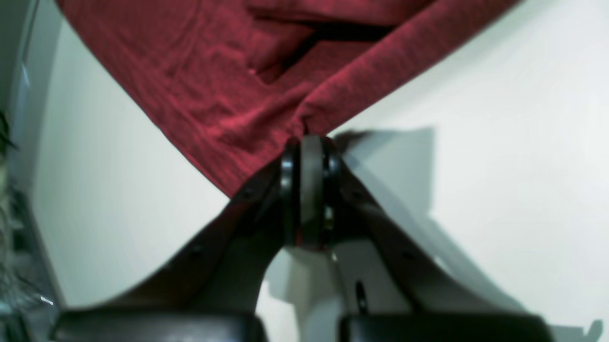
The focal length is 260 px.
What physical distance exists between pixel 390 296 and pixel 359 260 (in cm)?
1.9

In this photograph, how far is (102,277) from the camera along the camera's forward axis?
170 mm

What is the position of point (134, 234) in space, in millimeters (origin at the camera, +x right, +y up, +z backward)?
(-105, -37, -155)

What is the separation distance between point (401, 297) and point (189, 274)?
4.4 cm

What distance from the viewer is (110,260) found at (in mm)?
165

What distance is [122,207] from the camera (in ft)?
0.521

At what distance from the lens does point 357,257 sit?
0.078 m

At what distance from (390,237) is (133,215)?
0.511 ft

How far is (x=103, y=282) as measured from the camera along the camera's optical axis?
0.170 meters

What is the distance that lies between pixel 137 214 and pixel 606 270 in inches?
8.29

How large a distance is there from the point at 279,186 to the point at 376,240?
0.133 ft

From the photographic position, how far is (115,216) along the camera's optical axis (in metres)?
0.161

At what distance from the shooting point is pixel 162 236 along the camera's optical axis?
0.485ft

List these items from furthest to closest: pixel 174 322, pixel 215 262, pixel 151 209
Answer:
1. pixel 151 209
2. pixel 215 262
3. pixel 174 322

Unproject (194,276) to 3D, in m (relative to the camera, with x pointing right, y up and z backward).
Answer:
(-0.024, -0.022, -0.054)

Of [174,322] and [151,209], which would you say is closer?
[174,322]

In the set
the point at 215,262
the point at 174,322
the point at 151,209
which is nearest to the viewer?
the point at 174,322

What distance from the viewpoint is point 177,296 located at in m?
0.049

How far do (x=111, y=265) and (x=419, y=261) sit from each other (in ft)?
0.621

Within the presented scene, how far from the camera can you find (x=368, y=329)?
0.123 feet

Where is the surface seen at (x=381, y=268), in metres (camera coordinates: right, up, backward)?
(0.017, -0.022, -0.061)

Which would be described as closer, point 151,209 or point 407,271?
point 407,271

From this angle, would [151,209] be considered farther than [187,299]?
Yes
